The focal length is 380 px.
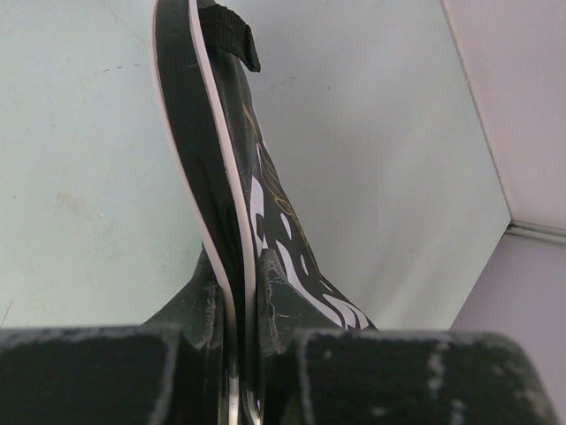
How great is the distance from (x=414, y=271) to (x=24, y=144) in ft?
1.96

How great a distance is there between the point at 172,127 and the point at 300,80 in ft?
1.20

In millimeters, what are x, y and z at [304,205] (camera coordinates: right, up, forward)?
(25, 8, 480)

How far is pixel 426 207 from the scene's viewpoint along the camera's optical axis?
0.66 meters

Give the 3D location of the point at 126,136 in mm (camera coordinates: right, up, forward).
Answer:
(-139, 67, 327)

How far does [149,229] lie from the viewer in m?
0.36

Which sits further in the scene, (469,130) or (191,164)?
(469,130)

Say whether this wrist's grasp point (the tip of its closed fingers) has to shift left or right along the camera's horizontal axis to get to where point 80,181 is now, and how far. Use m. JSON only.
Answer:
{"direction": "left", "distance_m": 0.158}

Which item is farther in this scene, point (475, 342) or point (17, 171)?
point (17, 171)

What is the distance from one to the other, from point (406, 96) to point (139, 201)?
41.3 cm

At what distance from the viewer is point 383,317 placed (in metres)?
0.64

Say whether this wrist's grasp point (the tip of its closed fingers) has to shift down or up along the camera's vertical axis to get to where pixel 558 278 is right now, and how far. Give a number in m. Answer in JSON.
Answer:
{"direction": "down", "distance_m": 0.116}

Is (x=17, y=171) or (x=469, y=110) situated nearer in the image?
(x=17, y=171)

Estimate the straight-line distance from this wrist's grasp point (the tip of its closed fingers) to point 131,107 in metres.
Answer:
0.24

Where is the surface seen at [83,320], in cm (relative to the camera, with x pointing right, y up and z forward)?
(-18.4, -10.0, 33.3)

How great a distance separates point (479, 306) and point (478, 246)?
0.14 metres

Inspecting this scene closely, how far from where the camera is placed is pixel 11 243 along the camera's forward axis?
28.5 centimetres

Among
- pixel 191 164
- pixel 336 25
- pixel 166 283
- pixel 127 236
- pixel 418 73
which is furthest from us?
pixel 418 73

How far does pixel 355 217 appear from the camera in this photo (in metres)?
0.54

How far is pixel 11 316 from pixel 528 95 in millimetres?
754

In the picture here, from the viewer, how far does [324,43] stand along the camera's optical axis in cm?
44.9

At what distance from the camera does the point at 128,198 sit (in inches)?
13.32

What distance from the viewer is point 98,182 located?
12.57 inches

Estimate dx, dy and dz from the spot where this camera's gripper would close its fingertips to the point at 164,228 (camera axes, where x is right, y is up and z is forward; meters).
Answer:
(-0.103, 0.002, 0.217)

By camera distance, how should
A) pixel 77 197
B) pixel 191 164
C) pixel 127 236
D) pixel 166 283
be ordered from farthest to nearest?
1. pixel 166 283
2. pixel 127 236
3. pixel 77 197
4. pixel 191 164

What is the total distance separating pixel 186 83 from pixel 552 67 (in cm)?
65.8

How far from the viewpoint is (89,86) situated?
0.30 metres
